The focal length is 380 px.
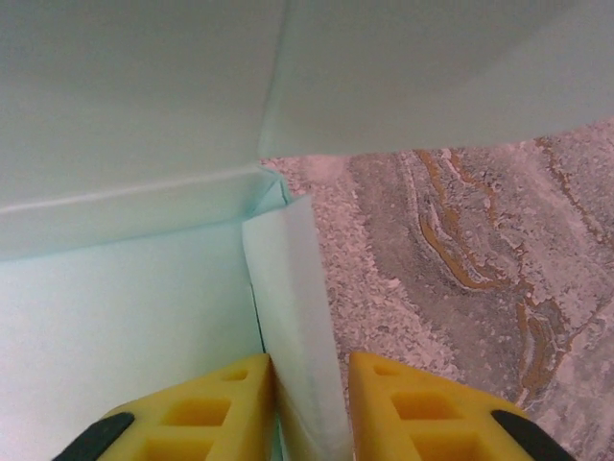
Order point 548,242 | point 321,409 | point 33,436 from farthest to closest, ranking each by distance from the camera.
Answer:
point 548,242, point 33,436, point 321,409

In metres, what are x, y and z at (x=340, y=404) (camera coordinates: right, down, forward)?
(0.006, 0.034, 0.073)

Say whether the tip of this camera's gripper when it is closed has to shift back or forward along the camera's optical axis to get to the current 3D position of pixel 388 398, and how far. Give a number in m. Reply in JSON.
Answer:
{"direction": "back", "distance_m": 0.025}

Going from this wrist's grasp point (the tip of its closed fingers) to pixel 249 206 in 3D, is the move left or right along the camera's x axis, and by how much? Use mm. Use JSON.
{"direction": "left", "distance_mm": 17}

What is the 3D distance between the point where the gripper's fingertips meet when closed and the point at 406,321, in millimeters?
32

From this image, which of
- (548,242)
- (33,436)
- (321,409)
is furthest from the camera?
(548,242)

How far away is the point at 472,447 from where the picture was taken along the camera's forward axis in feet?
0.193

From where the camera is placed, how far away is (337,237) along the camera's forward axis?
0.102m

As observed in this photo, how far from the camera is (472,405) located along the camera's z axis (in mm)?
65

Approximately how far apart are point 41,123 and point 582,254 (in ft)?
0.537

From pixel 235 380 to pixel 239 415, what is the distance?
0.52 inches

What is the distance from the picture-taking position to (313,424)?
0.234 feet

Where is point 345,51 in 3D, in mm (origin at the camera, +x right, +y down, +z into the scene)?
(10, -50, 104)

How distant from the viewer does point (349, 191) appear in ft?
0.338

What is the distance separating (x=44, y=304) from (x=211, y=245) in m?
0.045

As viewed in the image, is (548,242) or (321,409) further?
(548,242)

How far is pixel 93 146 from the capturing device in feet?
0.296

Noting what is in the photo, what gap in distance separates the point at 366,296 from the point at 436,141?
5.0 cm

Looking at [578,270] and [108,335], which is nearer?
[108,335]

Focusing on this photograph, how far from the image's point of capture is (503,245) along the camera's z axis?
0.383ft

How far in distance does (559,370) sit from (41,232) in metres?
0.159

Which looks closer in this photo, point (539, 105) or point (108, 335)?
point (108, 335)

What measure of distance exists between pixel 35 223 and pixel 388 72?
10.1cm

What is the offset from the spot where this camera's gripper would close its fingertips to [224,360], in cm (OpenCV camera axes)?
(-2.4, 0.0, 0.8)

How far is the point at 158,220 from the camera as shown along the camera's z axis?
0.324 feet

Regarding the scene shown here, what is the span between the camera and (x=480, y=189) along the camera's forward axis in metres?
0.115

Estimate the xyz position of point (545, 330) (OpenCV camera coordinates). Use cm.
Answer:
(7.7, 3.3, 12.1)
